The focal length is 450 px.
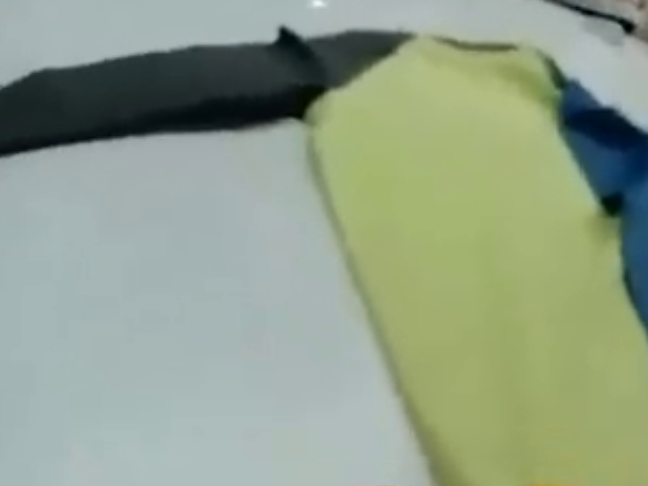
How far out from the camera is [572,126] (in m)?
0.338

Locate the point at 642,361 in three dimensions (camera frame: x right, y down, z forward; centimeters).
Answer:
(14.6, 5.4, 16.7)

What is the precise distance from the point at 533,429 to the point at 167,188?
0.190m

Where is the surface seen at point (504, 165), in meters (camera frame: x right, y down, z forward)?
(0.112, -0.052, 0.270)

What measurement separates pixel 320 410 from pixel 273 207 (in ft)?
0.327

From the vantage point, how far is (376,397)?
0.479 ft

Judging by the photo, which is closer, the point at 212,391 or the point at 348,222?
the point at 212,391

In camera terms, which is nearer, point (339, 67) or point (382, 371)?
point (382, 371)

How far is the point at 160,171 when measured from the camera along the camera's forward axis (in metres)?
0.217

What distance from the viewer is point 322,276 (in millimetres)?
183

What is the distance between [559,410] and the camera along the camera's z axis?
0.146 m

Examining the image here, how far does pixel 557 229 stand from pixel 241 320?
0.178 meters

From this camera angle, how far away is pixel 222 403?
138mm

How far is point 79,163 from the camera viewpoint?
0.216 meters

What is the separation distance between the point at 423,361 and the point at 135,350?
10.4cm

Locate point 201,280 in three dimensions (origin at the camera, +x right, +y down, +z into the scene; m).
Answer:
(-0.048, 0.013, 0.173)

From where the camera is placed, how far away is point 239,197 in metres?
0.211

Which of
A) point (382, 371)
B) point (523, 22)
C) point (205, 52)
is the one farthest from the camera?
point (523, 22)

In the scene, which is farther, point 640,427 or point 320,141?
point 320,141

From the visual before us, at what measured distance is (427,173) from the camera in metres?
0.244

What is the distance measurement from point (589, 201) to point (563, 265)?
0.085 meters

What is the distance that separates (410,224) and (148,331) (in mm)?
126

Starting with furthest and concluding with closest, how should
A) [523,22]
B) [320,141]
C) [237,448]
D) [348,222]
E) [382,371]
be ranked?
[523,22], [320,141], [348,222], [382,371], [237,448]
